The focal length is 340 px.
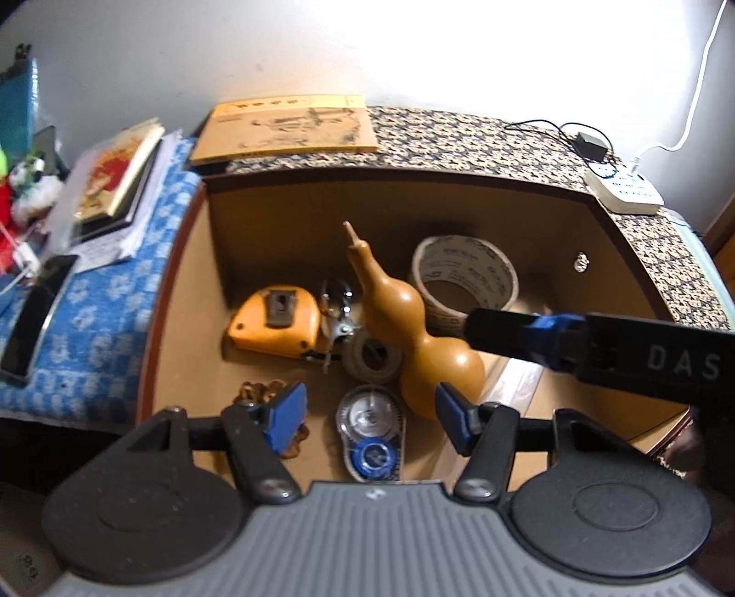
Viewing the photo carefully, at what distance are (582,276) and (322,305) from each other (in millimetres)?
233

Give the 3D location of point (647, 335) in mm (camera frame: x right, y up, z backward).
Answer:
(78, -9, -77)

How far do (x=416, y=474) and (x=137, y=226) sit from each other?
1.265ft

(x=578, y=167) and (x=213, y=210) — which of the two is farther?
(x=578, y=167)

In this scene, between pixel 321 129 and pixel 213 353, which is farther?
pixel 321 129

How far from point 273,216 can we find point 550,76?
610 millimetres

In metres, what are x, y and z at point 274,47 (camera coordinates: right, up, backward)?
(-0.165, 0.403, -0.401)

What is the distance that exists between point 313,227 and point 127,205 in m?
0.29

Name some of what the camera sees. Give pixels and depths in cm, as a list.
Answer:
- small metal clip (338, 316): 25.2 cm
- small tape roll (371, 360): 23.6 cm
- correction-tape dispenser (371, 434): 21.3 cm
- brown box (460, 193): 23.7 cm
- orange tape measure (274, 322): 23.8 cm
- gourd (404, 329): 19.3 cm

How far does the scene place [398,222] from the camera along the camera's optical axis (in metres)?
0.25

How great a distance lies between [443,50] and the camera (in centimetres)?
44.6

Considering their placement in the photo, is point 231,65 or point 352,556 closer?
point 352,556

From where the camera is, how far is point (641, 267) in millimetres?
204

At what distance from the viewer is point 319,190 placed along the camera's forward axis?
0.22 metres

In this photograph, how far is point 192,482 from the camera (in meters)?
0.06

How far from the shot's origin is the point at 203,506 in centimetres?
4.9

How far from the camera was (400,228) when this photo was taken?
254mm

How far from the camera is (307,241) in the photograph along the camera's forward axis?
0.811 feet
